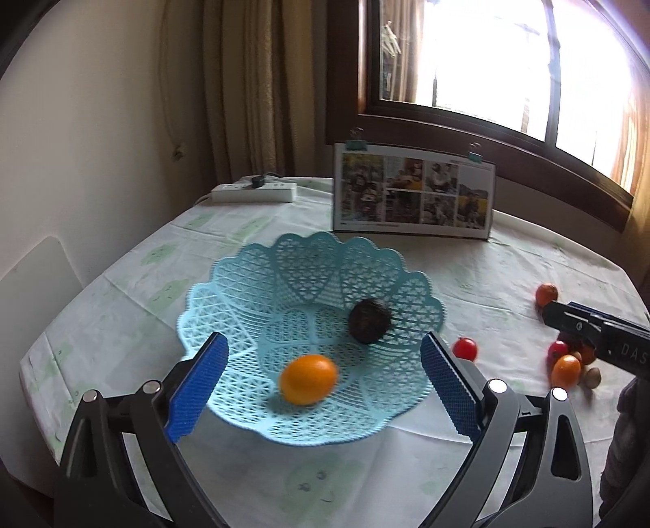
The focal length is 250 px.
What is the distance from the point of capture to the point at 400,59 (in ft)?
2.285

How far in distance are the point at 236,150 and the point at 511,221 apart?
822mm

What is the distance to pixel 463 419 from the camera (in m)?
0.062

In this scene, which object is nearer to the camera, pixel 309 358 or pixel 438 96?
pixel 309 358

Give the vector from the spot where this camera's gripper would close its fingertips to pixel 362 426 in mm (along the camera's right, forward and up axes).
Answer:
(24, -3, -62)

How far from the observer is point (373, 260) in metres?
0.259

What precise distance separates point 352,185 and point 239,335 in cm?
27.2

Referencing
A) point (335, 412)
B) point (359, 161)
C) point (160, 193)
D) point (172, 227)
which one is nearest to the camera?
point (335, 412)

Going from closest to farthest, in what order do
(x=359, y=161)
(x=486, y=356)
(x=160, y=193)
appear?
(x=486, y=356)
(x=359, y=161)
(x=160, y=193)

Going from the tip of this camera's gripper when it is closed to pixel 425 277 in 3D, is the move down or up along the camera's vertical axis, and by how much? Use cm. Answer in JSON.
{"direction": "up", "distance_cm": 2.5}

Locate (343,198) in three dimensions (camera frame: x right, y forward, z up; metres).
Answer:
(0.033, 0.377, 0.106)

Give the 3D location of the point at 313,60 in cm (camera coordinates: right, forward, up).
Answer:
(-2.9, 59.9, 65.7)

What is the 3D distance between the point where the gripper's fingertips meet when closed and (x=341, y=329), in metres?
0.109

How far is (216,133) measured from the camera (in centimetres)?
70.0

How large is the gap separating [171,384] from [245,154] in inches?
32.55

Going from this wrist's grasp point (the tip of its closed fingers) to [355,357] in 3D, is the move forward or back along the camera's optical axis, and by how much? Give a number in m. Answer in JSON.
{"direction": "forward", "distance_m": 0.081}

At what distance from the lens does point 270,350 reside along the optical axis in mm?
215

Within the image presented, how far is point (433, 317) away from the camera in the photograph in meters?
0.186

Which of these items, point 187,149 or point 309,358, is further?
point 187,149

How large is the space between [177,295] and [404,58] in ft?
3.542

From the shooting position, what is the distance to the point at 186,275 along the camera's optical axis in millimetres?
301

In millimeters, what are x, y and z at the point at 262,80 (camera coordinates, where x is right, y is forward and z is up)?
(-175, 564, 540)

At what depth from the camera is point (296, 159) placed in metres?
0.754

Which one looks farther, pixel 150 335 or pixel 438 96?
pixel 438 96

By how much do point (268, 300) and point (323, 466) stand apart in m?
0.171

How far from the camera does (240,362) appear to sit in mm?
195

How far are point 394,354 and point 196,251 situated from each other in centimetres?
31.3
